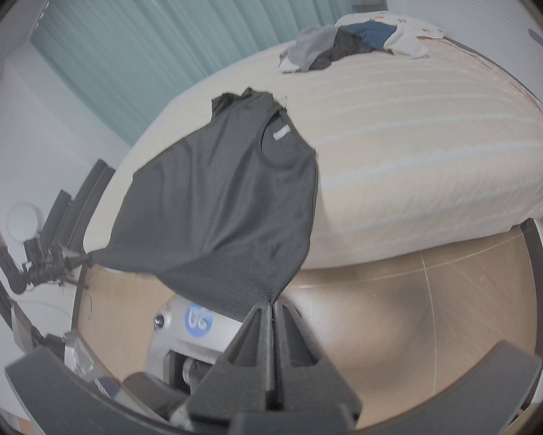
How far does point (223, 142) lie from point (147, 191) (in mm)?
258

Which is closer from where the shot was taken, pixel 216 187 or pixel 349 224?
pixel 349 224

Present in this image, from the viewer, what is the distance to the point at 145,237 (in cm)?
28.3

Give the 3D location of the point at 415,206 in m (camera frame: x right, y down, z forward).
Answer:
(0.191, -0.014, 0.179)

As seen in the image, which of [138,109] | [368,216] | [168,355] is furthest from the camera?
[138,109]

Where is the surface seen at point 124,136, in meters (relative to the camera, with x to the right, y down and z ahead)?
(-2.290, -1.262, 1.883)

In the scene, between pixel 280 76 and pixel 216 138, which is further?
pixel 280 76

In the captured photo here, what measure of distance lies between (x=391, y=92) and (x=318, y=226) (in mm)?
314

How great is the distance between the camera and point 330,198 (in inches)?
8.02

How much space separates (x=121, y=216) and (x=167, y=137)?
0.38m

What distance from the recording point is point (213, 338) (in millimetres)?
317

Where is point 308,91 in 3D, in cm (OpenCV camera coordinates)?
(9.0, -30.0, 33.4)

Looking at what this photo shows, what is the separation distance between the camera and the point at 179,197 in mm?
316

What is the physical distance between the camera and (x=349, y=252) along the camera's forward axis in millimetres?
272

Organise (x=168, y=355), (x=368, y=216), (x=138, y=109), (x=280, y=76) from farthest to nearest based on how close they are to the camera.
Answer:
(x=138, y=109), (x=280, y=76), (x=168, y=355), (x=368, y=216)

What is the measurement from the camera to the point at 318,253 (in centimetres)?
28.0

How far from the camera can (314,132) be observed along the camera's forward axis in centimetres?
25.6

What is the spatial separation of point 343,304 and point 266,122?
55.5cm

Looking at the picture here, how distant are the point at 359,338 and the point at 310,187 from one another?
494 mm

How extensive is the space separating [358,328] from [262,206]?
494 mm

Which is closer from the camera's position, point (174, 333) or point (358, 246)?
point (358, 246)

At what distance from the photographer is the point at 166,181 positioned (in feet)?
1.22

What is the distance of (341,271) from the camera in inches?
21.19
